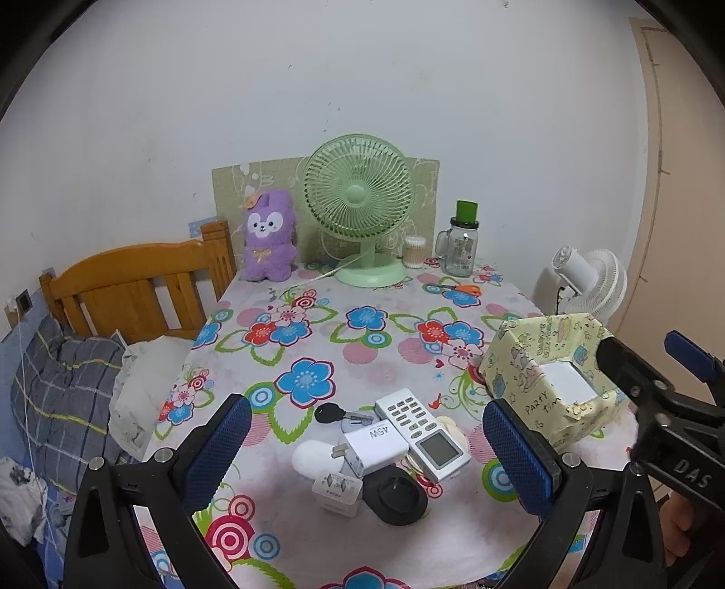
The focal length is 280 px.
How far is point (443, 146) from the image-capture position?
0.617 meters

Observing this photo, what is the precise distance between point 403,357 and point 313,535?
0.281 metres

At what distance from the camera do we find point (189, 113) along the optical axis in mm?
463

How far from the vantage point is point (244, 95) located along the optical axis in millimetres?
476

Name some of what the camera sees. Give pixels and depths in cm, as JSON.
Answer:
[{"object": "white oval case", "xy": [311, 458], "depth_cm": 26.7}, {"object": "black key", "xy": [338, 415], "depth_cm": 31.6}, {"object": "wooden bed", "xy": [132, 290], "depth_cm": 65.1}, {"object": "small white plug adapter", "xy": [338, 492], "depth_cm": 20.2}, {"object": "yellow paper-covered box", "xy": [551, 385], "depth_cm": 22.3}, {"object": "black round holder", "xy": [395, 496], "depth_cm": 22.6}]

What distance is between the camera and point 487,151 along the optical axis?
628 mm

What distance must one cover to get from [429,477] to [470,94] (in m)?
0.845

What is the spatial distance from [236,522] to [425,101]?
876mm

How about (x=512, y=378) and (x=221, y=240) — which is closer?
(x=512, y=378)

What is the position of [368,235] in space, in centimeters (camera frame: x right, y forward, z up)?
(0.5, 53.7, 16.0)

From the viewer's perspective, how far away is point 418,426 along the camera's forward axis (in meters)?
0.277

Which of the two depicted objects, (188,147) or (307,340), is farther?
(188,147)

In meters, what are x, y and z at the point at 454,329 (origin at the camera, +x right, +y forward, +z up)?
(0.157, 0.477, -0.023)

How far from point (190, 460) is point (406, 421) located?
0.818 ft

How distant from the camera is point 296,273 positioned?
2.222ft

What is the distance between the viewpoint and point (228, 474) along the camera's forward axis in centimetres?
24.3

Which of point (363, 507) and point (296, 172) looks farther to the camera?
point (296, 172)

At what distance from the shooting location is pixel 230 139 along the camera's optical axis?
0.534 m
